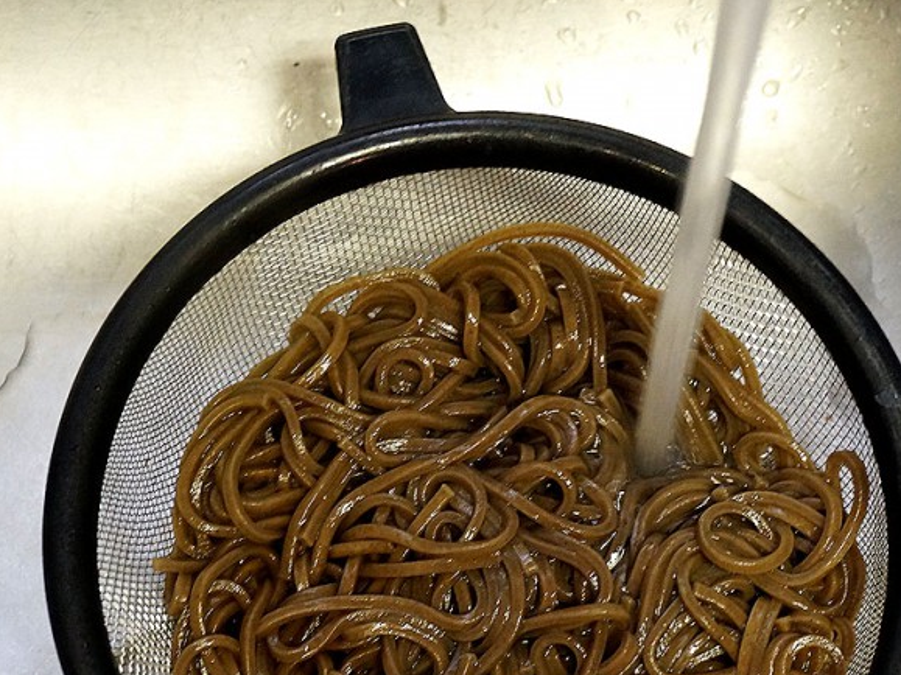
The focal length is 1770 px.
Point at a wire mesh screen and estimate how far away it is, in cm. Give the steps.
Position in the image: (263, 327)
Edge pixels: (129, 409), (881, 557)
Apparent span = √((881 − 129)² + (557 − 409)²) = 766 px
Physical span ≈ 14.9 cm
Distance from the camera = focal length × physical span / apparent span = 1770 × 14.9 / 766 = 34.4 cm
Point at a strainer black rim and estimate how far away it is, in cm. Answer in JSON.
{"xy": [560, 157], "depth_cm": 32.5}
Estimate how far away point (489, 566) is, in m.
0.349
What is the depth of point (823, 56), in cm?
43.1
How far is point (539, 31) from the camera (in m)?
0.427
